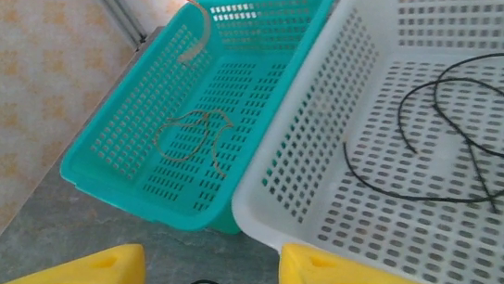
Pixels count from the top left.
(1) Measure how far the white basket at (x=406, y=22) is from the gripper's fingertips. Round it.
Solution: Something like 44cm.
